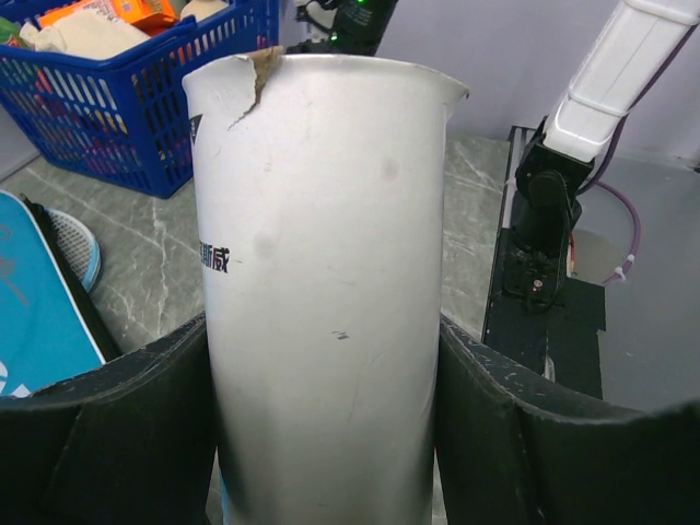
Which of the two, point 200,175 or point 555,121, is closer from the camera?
point 200,175

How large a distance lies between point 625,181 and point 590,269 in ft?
0.710

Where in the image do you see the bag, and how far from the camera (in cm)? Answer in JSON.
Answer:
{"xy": [32, 318], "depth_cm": 40.7}

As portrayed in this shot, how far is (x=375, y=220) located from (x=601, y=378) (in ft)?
1.403

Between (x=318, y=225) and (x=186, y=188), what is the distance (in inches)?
23.38

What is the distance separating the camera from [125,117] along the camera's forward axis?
1.607ft

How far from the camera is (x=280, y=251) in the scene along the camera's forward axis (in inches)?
3.37

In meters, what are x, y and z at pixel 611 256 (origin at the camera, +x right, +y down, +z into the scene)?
(0.331, -0.011, 0.534)

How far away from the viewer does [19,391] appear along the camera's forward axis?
0.359 metres

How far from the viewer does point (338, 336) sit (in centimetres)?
8.9

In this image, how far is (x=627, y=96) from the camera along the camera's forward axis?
14.62 inches

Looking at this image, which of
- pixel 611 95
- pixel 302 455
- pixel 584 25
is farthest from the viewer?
pixel 584 25

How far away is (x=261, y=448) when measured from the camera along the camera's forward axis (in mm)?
97

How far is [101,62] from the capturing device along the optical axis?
0.432 meters

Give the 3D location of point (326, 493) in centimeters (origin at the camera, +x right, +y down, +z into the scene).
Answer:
(-0.5, 5.1, 9.6)

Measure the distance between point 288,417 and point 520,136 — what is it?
747mm

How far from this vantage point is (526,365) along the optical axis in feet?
1.400

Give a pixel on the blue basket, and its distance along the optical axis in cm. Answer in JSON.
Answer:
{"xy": [131, 121], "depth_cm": 49.4}
